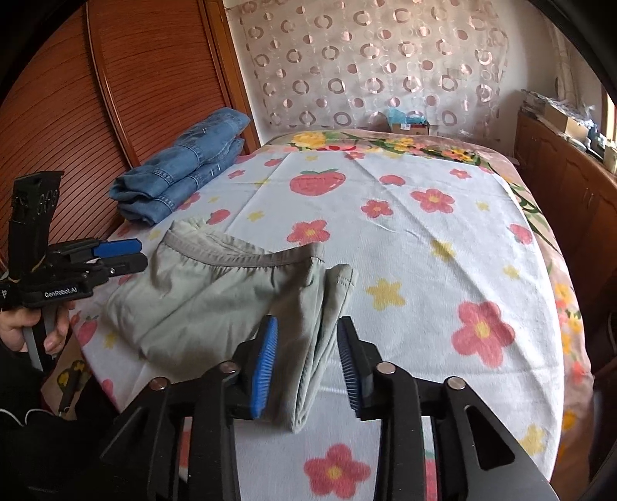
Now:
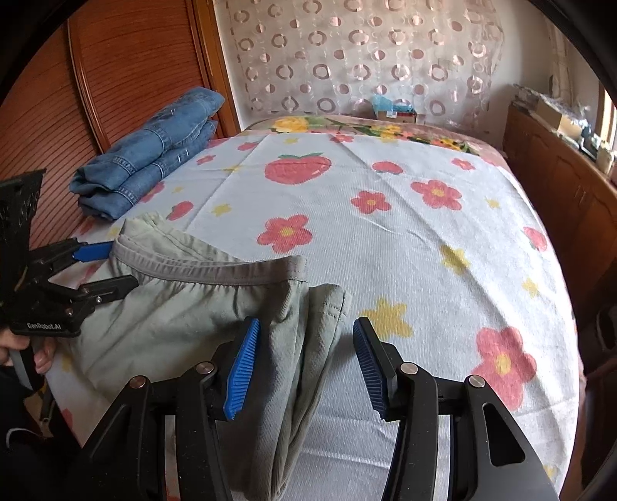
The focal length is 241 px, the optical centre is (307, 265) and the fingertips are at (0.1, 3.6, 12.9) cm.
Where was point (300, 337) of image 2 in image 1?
[320, 297]
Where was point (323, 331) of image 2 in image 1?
[337, 293]
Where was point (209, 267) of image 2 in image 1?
[250, 256]
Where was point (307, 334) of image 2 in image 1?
[325, 298]
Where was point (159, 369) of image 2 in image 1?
[208, 332]
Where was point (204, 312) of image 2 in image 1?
[249, 285]
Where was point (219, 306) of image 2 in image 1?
[260, 281]
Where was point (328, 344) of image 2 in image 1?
[341, 303]
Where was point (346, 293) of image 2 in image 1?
[353, 270]
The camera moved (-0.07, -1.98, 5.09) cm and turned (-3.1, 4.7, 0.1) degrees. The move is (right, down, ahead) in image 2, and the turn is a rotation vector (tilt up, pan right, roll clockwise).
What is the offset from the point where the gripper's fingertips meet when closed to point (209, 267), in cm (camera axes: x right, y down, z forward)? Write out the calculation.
Same point in image 1: (250, 256)
Lens distortion: small
Without the rotation = (250, 256) rotated by (3.1, -4.7, -0.1) degrees = (228, 243)
Disparity in y = 243 - 267 = -24 px
Pixels from centre = 243 - 265 = -22 px
Depth = (focal length * move down - pixels from centre * move ahead) / disparity = (241 * (-1.98) - (-22) * 5.09) / (-24) = (-477.18 - (-111.98)) / (-24) = -365.2 / (-24) = 15.2 cm
Right of the camera ~ -6.5 cm
Down from the camera ~ 0.1 cm
From the fingertips = (right, down, depth) - fingertips = (-6.5, 0.1, 15.2) - (0.1, 3.6, 12.9) = (-6.6, -3.5, 2.3) cm
Between the fingers? no
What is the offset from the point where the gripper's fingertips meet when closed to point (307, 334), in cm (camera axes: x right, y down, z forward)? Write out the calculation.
Same point in image 1: (325, 298)
Lens distortion: small
Without the rotation = (325, 298) rotated by (3.1, -4.7, -0.1) degrees = (305, 285)
Disparity in y = 285 - 334 = -49 px
Pixels from centre = 285 - 265 = 20 px
Depth = (focal length * move down - pixels from centre * move ahead) / disparity = (241 * (-1.98) - 20 * 5.09) / (-49) = (-477.18 - 101.8) / (-49) = -578.98 / (-49) = 11.8 cm
Right of the camera = (x - centre x) * depth / focal length = (307 - 307) * 11.8 / 241 = 0.0 cm
Down from the camera = (y - centre y) * depth / focal length = (334 - 265) * 11.8 / 241 = 3.4 cm
From the fingertips = (right, down, depth) - fingertips = (0.0, 3.4, 11.8) - (0.1, 3.6, 12.9) = (-0.1, -0.2, -1.1) cm
Between the fingers? yes
